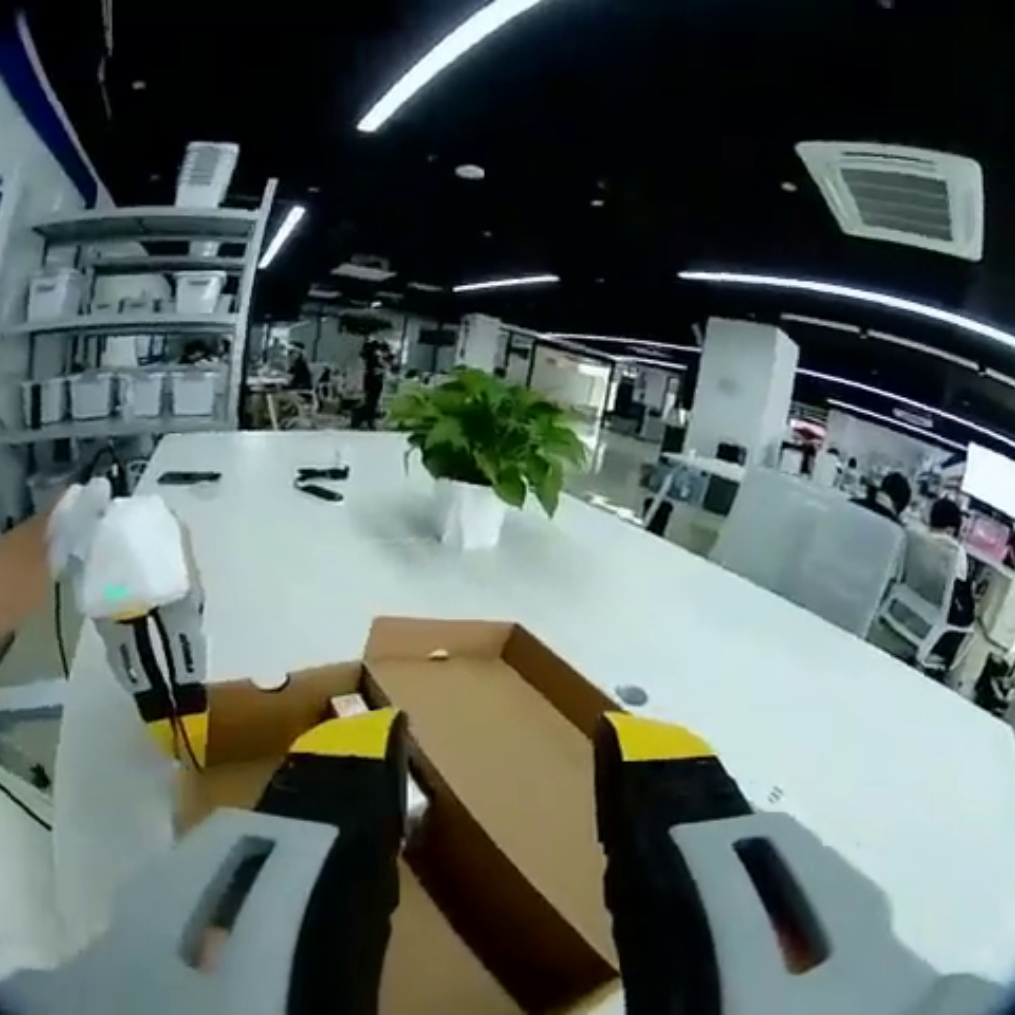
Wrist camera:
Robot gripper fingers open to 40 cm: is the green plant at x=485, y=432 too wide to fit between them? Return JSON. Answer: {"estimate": false}
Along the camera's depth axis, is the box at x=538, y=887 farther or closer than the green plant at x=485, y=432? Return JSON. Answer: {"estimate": "closer"}
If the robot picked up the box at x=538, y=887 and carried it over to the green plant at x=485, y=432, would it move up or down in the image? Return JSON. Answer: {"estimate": "up"}
